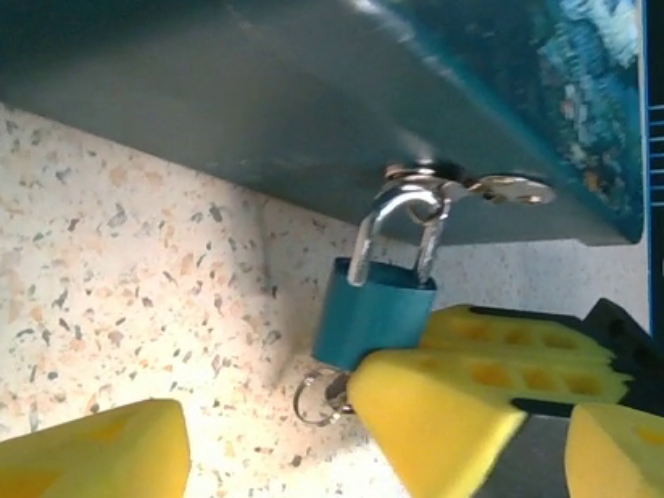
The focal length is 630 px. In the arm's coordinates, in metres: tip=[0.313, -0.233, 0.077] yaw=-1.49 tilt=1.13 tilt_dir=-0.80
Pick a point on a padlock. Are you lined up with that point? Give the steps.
Padlock: pixel (373, 315)
Spot straight below the gripper: (110, 394)
Error right in the image ≈ 0.039 m
Error up in the image ≈ 0.016 m
Image right, in the arm's axes = (cos(yaw), sin(yaw)) = (cos(-1.49), sin(-1.49)) = (0.081, -0.997)
Image up, in the arm's axes = (-sin(yaw), cos(yaw)) = (0.997, 0.081)
Move = error right × image right + error up × image up = 0.039 × (0.081, -0.997) + 0.016 × (0.997, 0.081) = (0.019, -0.038) m
Goal = tip + move = (0.313, -0.233) + (0.019, -0.038) = (0.332, -0.271) m
Distance to move = √(0.019² + (-0.038)²) = 0.042 m
Lined up (within 0.02 m)? 0.042 ≥ 0.02, so no
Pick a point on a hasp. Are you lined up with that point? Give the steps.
Hasp: pixel (489, 189)
Spot straight below the gripper: (110, 394)
Error right in the image ≈ 0.041 m
Error up in the image ≈ 0.043 m
Image right, in the arm's axes = (cos(yaw), sin(yaw)) = (cos(-1.49), sin(-1.49)) = (0.081, -0.997)
Image up, in the arm's axes = (-sin(yaw), cos(yaw)) = (0.997, 0.081)
Move = error right × image right + error up × image up = 0.041 × (0.081, -0.997) + 0.043 × (0.997, 0.081) = (0.046, -0.037) m
Goal = tip + move = (0.313, -0.233) + (0.046, -0.037) = (0.359, -0.270) m
Distance to move = √(0.046² + (-0.037)²) = 0.059 m
Lined up (within 0.02 m)? 0.059 ≥ 0.02, so no
